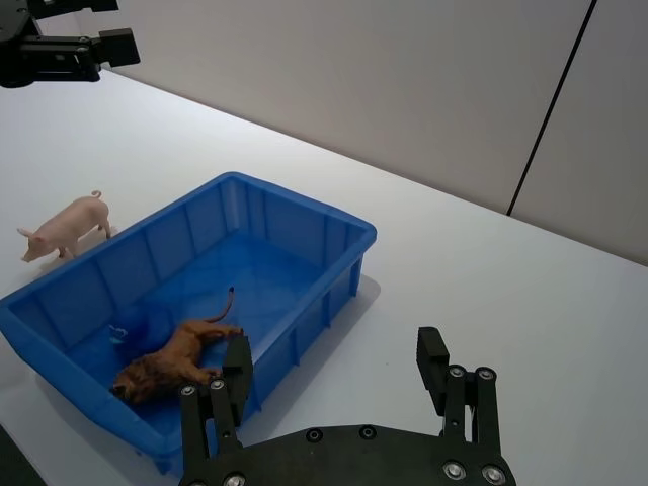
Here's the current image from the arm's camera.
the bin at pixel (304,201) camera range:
385 mm
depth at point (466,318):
375 mm
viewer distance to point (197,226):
402 mm
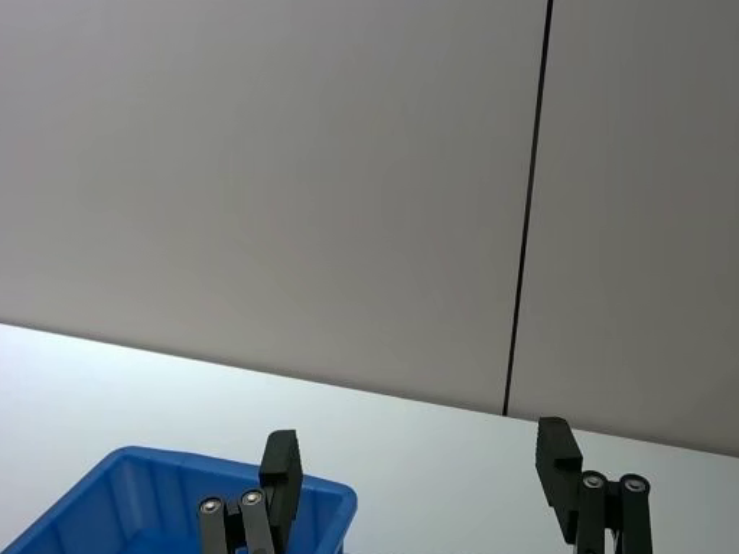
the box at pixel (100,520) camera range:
382 mm
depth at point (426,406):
578 mm
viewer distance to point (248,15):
521 mm
